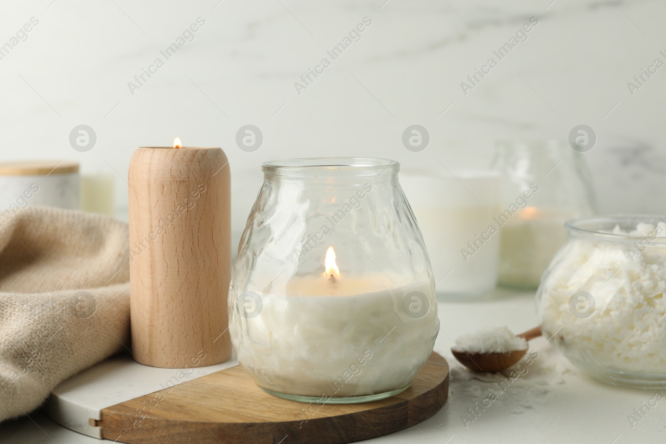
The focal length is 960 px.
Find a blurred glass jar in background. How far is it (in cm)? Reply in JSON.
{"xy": [542, 206], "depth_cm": 74.2}
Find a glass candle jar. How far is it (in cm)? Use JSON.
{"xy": [332, 284], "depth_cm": 46.0}
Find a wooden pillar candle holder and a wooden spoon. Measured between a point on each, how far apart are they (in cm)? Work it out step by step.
Wooden pillar candle holder: pixel (180, 257), depth ≈ 51.8 cm
Wooden spoon: pixel (493, 356), depth ≈ 53.4 cm
Offset across the image ≈ 18.1 cm
Depth offset = 53.4 − 51.8 = 1.6 cm
Total distance = √(offset across the image² + depth offset²) = √(18.1² + 1.6²) = 18.2 cm
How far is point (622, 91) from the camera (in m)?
0.769
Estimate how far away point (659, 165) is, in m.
0.775
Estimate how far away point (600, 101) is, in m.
0.771
